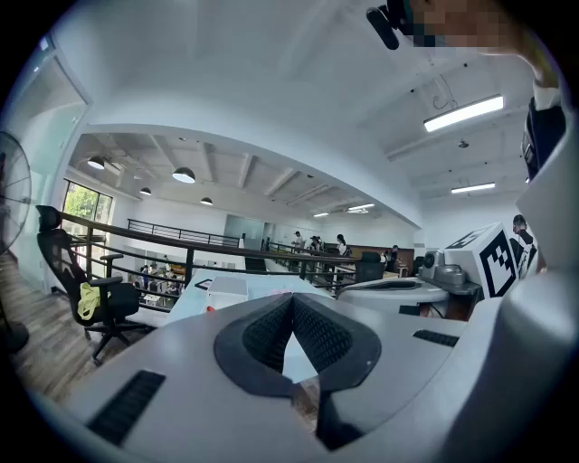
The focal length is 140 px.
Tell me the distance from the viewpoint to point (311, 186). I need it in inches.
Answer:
228.2 in
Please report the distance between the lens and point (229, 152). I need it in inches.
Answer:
166.5 in
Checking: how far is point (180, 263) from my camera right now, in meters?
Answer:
1.153 m
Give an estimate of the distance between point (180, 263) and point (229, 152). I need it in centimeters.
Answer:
446.7 cm
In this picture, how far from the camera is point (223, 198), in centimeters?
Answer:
608.9 cm
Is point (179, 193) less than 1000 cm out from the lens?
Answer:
yes
